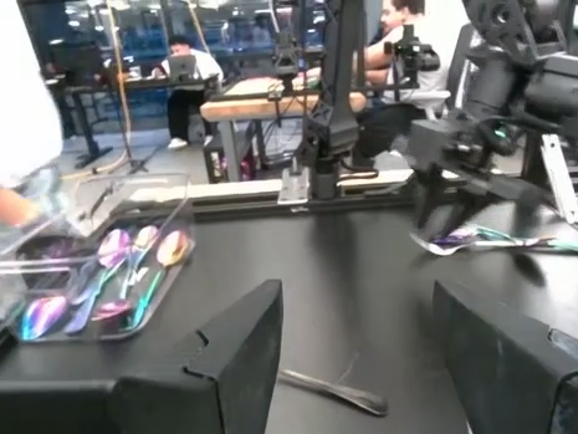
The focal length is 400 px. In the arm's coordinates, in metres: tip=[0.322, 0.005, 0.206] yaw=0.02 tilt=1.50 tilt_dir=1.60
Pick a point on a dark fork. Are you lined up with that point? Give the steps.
Dark fork: pixel (337, 388)
Spot straight below the gripper: below the picture
Gap right in the picture ≈ -0.011 m
Gap up in the picture ≈ 0.168 m
Picture right, in the arm's axes = (cos(yaw), sin(yaw)) = (cos(0.02), sin(0.02)) = (1.000, 0.020)
Picture up, in the arm's axes = (-sin(yaw), cos(yaw)) = (-0.020, 1.000)
Move = gap right × picture right + gap up × picture up = -0.011 × (1.000, 0.020) + 0.168 × (-0.020, 1.000) = (-0.014, 0.168) m
Target = tip + move = (0.322, 0.005) + (-0.014, 0.168) = (0.308, 0.173) m
Length of the move = √((-0.014)² + 0.168²) = 0.169 m
Lined up (within 0.02 m)? 0.169 ≥ 0.02, so no
